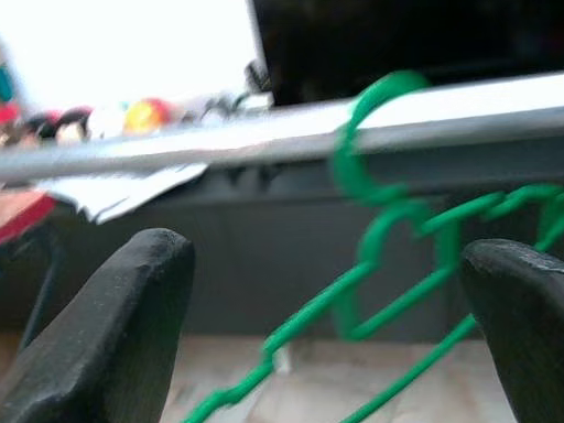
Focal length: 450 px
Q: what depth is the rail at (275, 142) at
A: Approx. 18.1 cm.
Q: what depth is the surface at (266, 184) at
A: Approx. 84.0 cm.
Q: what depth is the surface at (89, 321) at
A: Approx. 6.4 cm.
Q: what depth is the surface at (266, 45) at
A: Approx. 89.8 cm.
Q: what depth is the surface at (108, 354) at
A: Approx. 6.1 cm.
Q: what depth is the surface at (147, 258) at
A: Approx. 7.8 cm.
